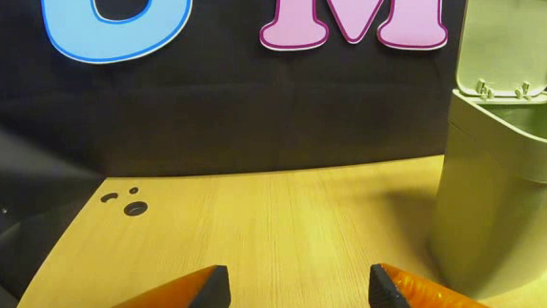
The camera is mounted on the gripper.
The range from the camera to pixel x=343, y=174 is 65.5cm.
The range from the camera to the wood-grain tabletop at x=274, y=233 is 50.1cm.
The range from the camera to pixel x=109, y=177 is 67.0cm.
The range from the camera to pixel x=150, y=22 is 40.7cm.
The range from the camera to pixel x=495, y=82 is 32.9cm.
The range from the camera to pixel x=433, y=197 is 54.7cm.
